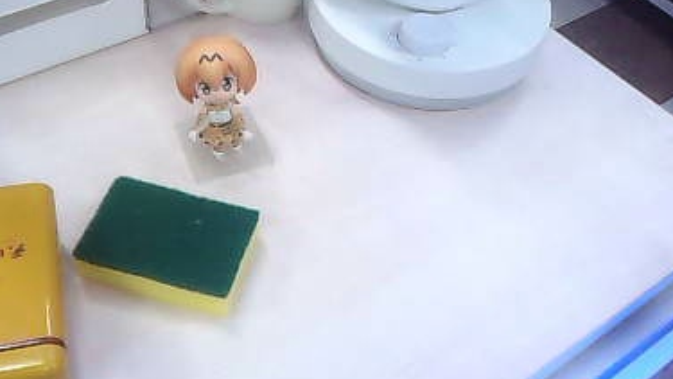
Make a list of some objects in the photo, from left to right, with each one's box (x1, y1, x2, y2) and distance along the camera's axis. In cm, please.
green and yellow sponge: [74, 178, 260, 314], 52.1 cm
anime figurine: [176, 36, 257, 156], 55.3 cm

